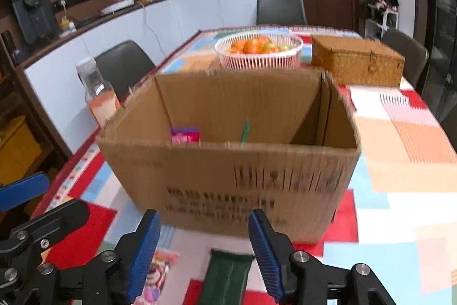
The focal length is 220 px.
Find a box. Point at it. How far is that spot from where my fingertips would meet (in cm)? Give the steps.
Where the fingertips would meet: pixel (206, 215), depth ≈ 12.9 cm
Box: pixel (293, 167), depth ≈ 14.4 cm
Ahead = object depth − fingertip depth = 14.4 − 12.9 = 1.5 cm
Right of the fingertips ≈ 6.1 cm
Down from the fingertips ≈ -2.8 cm
Distance = √(ahead² + right² + down²) = √(1.5² + 6.1² + (-2.8)²) = 6.9 cm
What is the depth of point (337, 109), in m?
0.185
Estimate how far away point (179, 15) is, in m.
1.769
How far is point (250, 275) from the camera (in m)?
0.218
